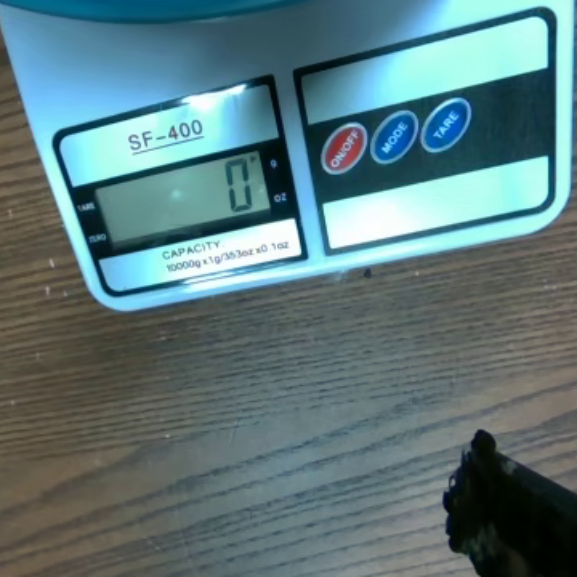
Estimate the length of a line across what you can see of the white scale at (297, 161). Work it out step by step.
Real span: about 15.5 cm
Opposite edges: (39, 155), (571, 155)
Span in pixels = 571 - 39 = 532 px
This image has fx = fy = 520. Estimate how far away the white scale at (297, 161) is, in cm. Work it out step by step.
Depth = focal length * real span / span in pixels = 520 * 15.5 / 532 = 15.2 cm
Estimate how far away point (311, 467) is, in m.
0.202
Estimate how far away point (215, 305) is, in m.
0.188
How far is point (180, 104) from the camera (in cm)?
14.9
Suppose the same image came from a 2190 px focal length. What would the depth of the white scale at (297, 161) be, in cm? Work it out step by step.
Depth = focal length * real span / span in pixels = 2190 * 15.5 / 532 = 63.8 cm
